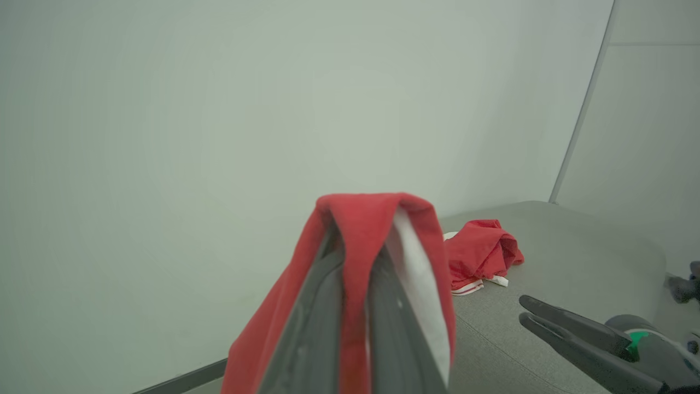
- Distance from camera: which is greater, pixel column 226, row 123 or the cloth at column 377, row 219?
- Pixel column 226, row 123 is further.
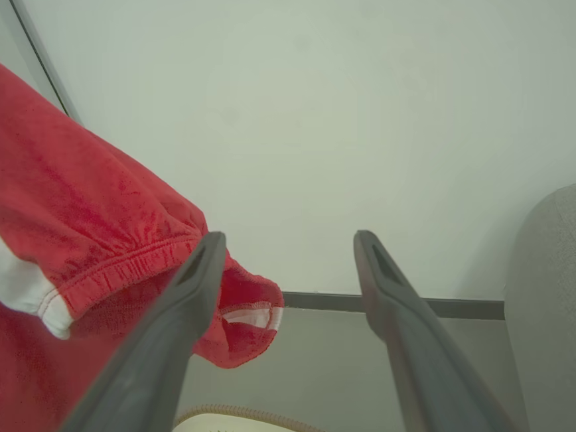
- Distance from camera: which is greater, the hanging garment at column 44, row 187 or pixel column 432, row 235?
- Pixel column 432, row 235 is further.
